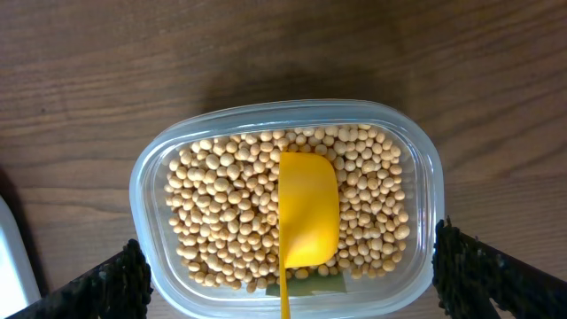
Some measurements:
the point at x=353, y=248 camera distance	17 cm.
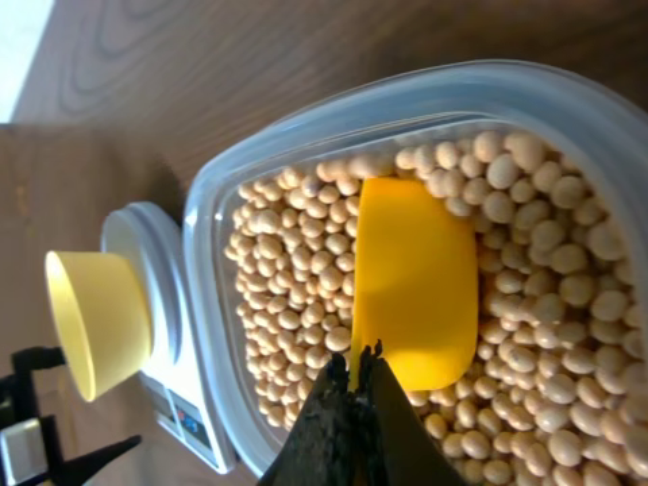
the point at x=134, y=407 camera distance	58 cm.
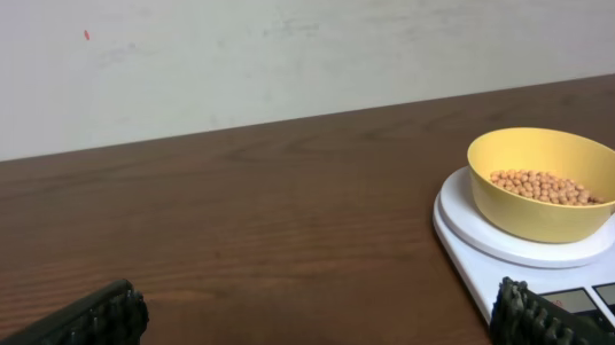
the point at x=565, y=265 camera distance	27 cm.
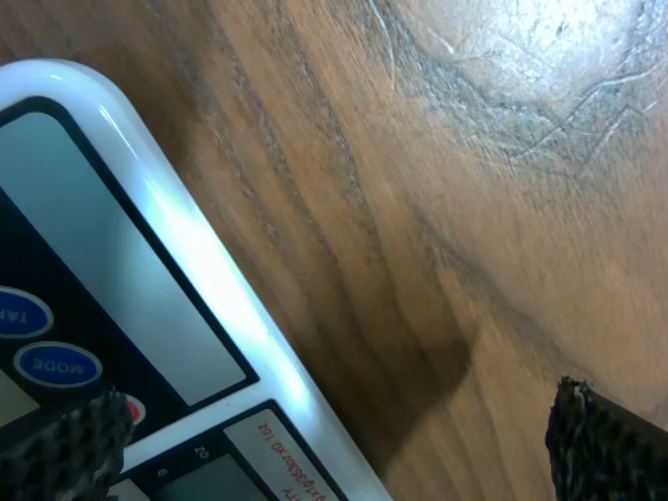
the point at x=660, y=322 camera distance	12 cm.
